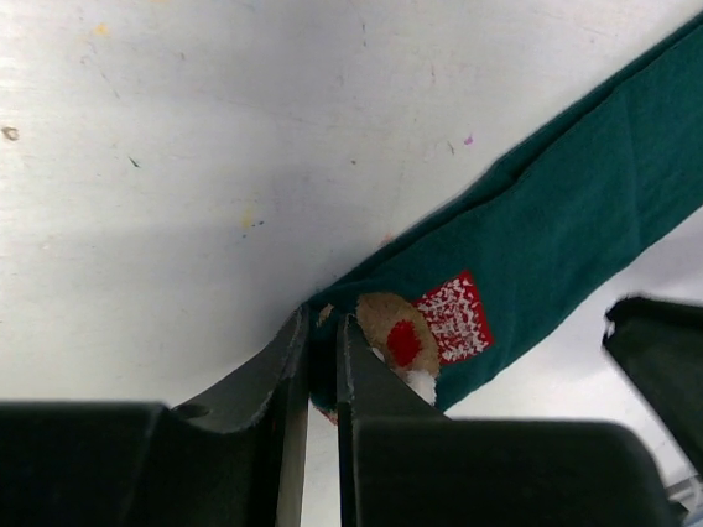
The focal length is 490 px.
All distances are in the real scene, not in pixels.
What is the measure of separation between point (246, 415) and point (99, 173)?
0.075 m

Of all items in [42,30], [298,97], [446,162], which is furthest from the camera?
[446,162]

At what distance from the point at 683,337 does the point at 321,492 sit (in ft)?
0.494

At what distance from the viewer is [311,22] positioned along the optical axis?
11.9 centimetres

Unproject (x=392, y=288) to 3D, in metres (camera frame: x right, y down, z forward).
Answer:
(0.014, 0.009, 0.163)

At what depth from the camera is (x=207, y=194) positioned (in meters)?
0.128

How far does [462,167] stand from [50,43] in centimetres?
11.7

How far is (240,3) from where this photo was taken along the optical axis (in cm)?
11.0

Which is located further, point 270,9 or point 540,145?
point 540,145

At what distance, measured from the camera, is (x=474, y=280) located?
0.174m

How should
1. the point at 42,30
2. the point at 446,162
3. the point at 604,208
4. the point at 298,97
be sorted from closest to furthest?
the point at 42,30, the point at 298,97, the point at 446,162, the point at 604,208

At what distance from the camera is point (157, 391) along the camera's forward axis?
0.489ft

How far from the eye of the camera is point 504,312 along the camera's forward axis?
0.188 metres

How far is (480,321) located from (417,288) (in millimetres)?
32

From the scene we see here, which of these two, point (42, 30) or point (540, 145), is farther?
point (540, 145)

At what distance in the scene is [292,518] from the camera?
0.106 m

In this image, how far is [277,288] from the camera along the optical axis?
5.93 inches

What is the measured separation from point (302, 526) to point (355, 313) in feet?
0.383

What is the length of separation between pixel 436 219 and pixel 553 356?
0.384 feet

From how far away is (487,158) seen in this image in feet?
0.532

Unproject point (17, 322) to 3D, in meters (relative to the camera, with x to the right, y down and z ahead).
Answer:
(-0.085, 0.015, 0.122)

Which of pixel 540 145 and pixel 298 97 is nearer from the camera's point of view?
pixel 298 97

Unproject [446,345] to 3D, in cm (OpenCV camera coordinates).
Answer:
(3.5, 3.0, 17.8)
